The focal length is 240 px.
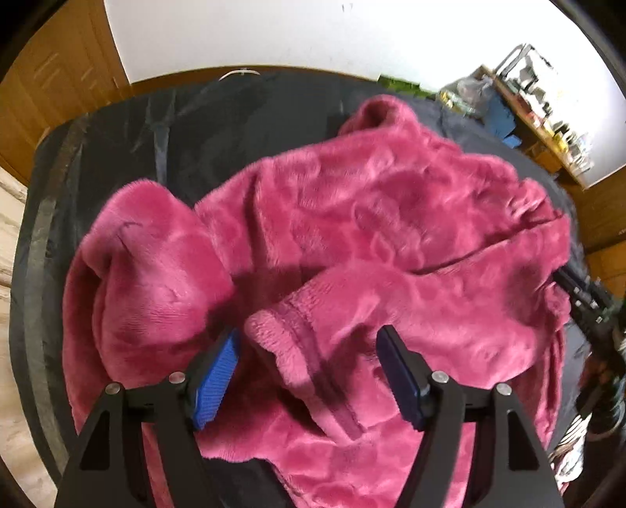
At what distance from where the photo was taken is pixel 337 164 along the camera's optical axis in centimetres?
16.5

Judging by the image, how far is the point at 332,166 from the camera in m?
0.165

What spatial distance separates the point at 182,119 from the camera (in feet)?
0.704

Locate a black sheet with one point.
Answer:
[117, 129]

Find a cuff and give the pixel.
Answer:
(274, 332)

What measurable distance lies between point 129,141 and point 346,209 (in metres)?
0.281

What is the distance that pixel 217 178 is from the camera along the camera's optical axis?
0.206 meters

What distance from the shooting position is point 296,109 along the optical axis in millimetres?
238

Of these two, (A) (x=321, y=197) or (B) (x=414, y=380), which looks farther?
(A) (x=321, y=197)

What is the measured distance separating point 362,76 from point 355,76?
0.042 meters

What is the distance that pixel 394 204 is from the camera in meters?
0.176

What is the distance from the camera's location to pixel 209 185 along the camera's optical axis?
0.204m

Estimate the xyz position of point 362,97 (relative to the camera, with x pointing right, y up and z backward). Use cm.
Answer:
(7.2, 22.6, -26.3)

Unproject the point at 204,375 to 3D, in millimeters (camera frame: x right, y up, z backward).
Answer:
(-39, -41, -76)

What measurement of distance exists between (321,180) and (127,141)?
26.2 centimetres

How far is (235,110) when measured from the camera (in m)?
0.224

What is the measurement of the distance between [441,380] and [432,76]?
1.703 m

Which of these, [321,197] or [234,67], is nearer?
[321,197]

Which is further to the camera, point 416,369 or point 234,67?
point 234,67
